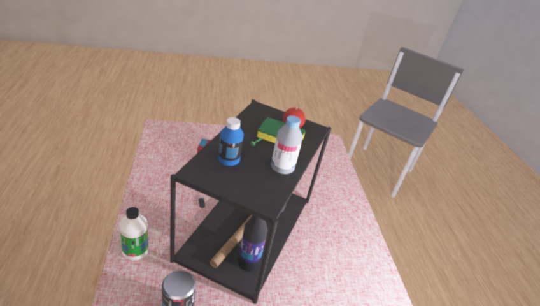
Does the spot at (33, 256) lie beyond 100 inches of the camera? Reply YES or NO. NO
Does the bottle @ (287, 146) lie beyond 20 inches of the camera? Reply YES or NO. YES
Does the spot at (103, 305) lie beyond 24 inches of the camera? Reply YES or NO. YES
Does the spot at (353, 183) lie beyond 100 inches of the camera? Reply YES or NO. NO
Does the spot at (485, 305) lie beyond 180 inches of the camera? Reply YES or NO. NO
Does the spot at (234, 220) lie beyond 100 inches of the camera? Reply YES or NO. NO
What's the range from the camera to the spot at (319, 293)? ~39.8 inches
